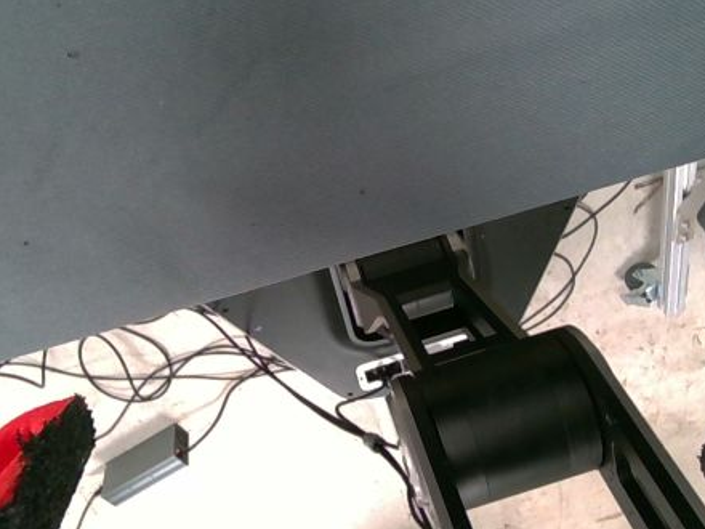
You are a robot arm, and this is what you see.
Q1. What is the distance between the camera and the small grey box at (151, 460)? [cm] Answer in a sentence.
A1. The camera sees the small grey box at (151, 460) at a depth of 137.9 cm.

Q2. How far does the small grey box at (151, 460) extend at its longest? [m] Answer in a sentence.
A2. The longest side of the small grey box at (151, 460) is approximately 0.224 m.

